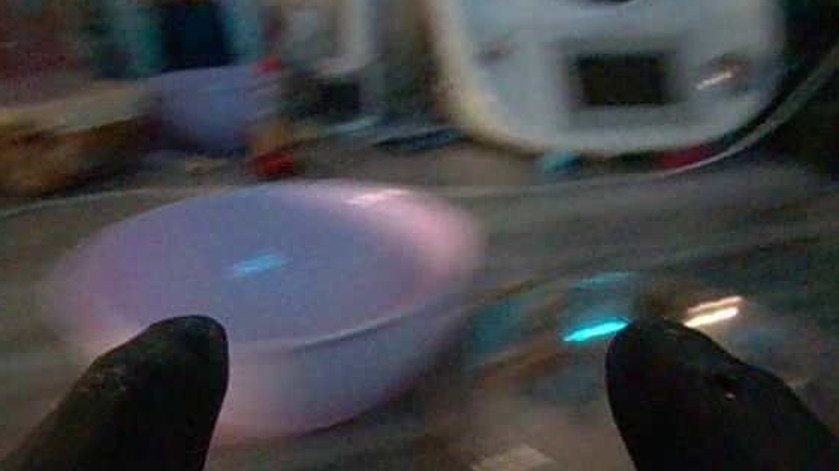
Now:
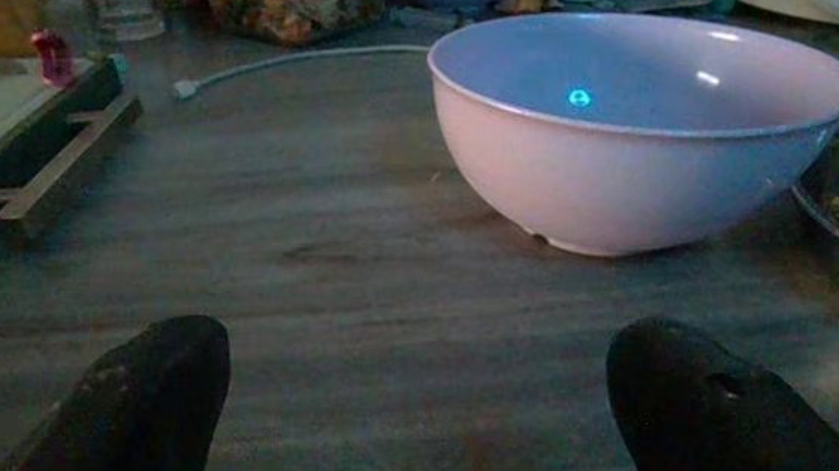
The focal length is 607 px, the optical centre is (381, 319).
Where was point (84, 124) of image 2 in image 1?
out of view
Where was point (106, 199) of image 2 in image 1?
out of view
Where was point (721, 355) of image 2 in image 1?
on the gripper
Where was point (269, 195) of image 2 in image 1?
out of view
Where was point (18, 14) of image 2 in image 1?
out of view
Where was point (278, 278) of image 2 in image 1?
out of view
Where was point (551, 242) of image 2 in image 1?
hidden
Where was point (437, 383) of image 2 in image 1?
out of view
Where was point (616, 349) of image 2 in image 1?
on the gripper
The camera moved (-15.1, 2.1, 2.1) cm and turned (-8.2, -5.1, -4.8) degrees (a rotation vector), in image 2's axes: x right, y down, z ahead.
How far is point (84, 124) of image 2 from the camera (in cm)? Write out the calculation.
Same point in image 1: out of view, so can't triangulate
Depth by eye ~ 30.8 cm
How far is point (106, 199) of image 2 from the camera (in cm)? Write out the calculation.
Same point in image 1: out of view, so can't triangulate
Depth by eye ~ 25.2 cm
